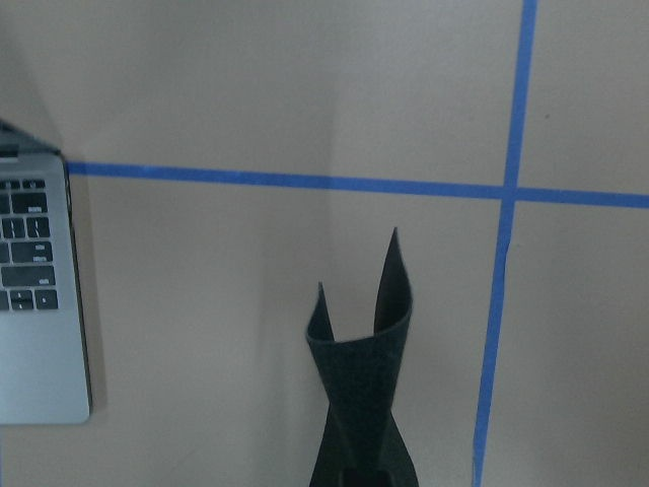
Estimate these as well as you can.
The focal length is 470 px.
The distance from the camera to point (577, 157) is 33.7 cm.
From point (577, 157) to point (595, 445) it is 22.7 cm.
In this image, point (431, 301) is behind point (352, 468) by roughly 21.3 cm.
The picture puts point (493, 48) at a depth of 32.9 cm.
